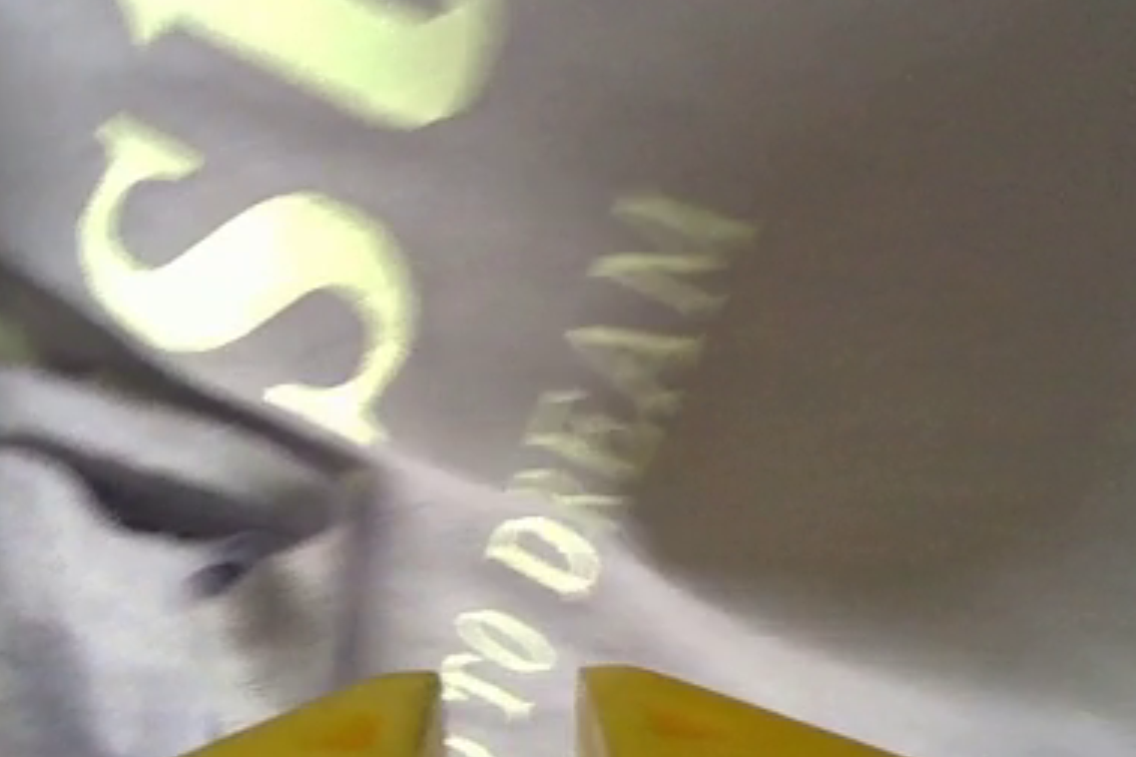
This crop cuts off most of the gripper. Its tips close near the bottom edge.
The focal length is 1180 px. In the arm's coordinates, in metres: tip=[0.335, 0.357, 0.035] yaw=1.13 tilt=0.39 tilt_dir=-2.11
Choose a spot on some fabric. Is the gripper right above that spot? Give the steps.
Fabric: pixel (773, 67)
Going straight down, the gripper lands at: (586, 583)
Error right in the image ≈ 0.014 m
Error up in the image ≈ 0.050 m
Image right, in the arm's axes = (cos(yaw), sin(yaw)) = (cos(1.13), sin(1.13)) = (0.427, 0.904)
Image up, in the arm's axes = (-sin(yaw), cos(yaw)) = (-0.904, 0.427)
Move = error right × image right + error up × image up = 0.014 × (0.427, 0.904) + 0.050 × (-0.904, 0.427) = (-0.039, 0.034) m
Target = tip + move = (0.335, 0.357) + (-0.039, 0.034) = (0.296, 0.391) m
Length of the move = √((-0.039)² + 0.034²) = 0.052 m
Lined up (within 0.02 m)? 0.052 ≥ 0.02, so no
